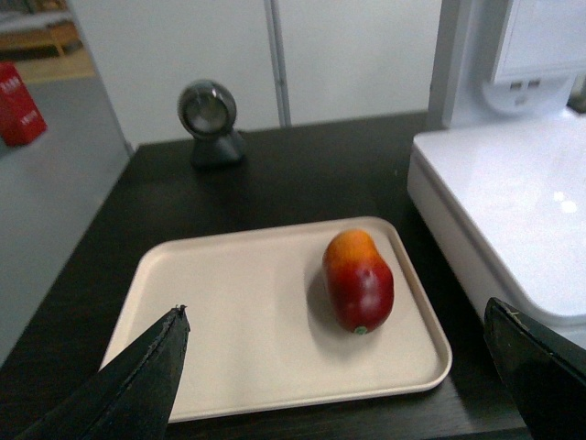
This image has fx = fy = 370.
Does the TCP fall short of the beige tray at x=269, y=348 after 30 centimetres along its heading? No
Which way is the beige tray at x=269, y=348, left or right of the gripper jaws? left
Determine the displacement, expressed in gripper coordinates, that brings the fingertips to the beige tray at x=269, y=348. 3.7 centimetres to the left, 19.6 centimetres down, 15.9 centimetres forward
